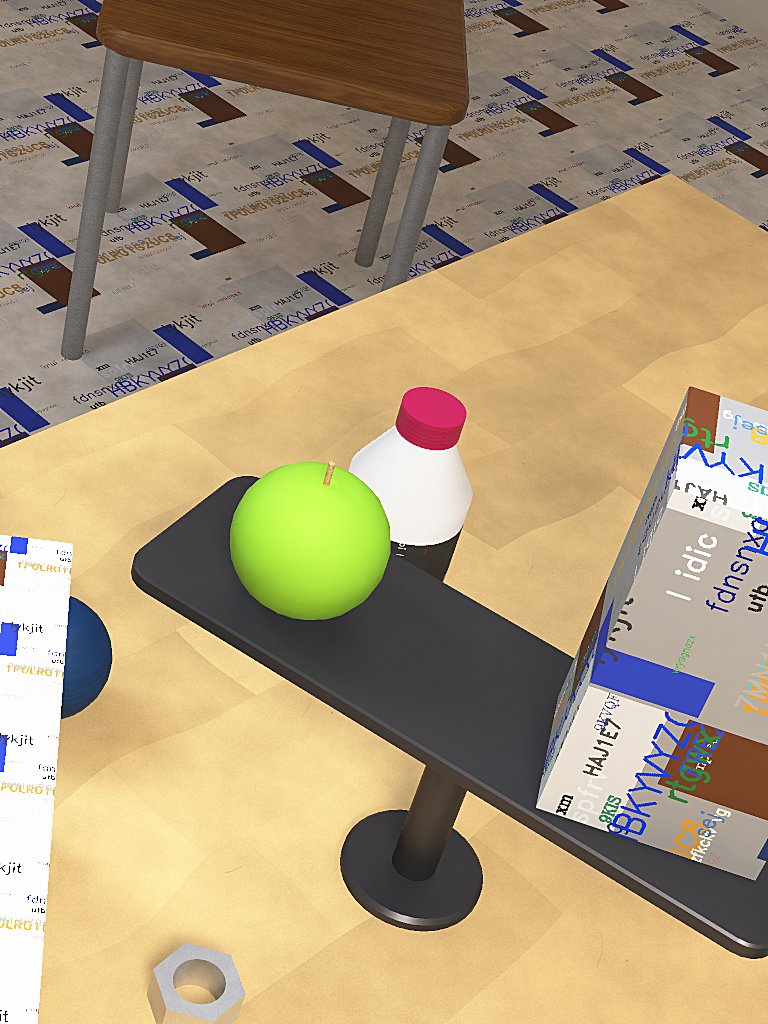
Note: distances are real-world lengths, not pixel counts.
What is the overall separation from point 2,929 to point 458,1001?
0.877ft

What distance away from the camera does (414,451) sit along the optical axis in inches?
31.86

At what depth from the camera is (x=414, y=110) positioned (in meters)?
2.081

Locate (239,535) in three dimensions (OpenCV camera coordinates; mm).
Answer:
(-56, 9, 693)

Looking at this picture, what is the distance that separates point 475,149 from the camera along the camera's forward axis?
304.0 cm

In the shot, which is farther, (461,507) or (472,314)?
(472,314)

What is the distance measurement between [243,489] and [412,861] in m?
0.174

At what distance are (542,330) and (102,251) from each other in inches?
58.10

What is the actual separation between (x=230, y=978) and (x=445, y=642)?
0.157 meters

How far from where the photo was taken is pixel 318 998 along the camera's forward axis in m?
0.723

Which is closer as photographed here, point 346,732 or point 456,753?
point 456,753

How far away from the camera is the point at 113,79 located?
81.37 inches

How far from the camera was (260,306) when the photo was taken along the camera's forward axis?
251.2cm

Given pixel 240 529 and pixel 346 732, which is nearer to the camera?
pixel 240 529

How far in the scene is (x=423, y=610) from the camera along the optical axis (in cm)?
73.9

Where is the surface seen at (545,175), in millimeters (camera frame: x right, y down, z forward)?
(272, -567, 3027)

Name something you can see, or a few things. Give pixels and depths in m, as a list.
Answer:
- box [679, 657]: 0.612 m

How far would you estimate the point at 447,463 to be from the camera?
0.815 m
